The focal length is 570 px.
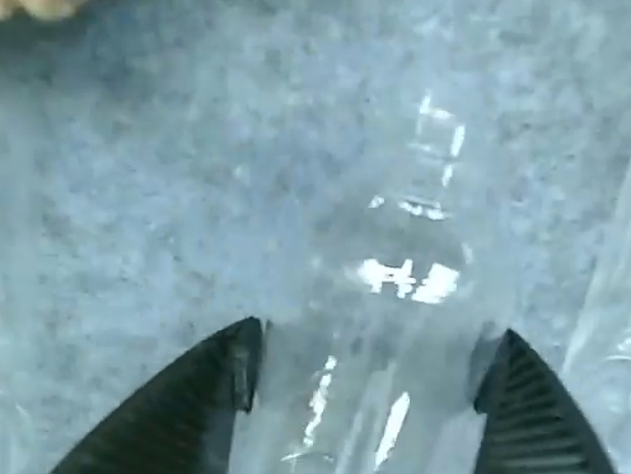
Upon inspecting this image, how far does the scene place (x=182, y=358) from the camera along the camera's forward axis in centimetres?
11.0

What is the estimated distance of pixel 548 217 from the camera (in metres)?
0.119

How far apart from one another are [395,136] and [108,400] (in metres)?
0.101

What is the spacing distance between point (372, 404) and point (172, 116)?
0.083m

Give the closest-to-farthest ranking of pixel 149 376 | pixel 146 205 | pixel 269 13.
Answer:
pixel 269 13 < pixel 146 205 < pixel 149 376

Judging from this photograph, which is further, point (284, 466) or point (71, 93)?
point (284, 466)

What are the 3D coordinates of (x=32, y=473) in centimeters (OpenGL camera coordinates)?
(-8.1, -6.8, -16.6)

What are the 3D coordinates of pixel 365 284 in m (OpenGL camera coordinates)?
(0.011, -0.011, -0.130)

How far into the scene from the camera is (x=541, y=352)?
5.43 inches

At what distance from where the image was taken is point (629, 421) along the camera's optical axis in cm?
14.8

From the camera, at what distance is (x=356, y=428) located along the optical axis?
0.144m

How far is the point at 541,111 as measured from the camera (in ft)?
0.354

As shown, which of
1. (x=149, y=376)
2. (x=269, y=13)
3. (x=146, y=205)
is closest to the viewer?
(x=269, y=13)

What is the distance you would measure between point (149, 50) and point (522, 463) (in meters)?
0.093

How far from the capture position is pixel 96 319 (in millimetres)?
137

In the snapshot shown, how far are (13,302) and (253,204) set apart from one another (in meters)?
0.064

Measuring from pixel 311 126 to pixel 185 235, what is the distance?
0.122ft

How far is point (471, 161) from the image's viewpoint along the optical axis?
11.4cm

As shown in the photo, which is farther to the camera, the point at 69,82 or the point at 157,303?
the point at 157,303

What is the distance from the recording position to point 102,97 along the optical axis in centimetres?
11.0

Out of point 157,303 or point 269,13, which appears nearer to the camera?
point 269,13

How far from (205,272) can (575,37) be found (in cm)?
8.8

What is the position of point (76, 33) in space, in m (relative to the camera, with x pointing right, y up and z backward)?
(-0.043, 0.037, -0.104)
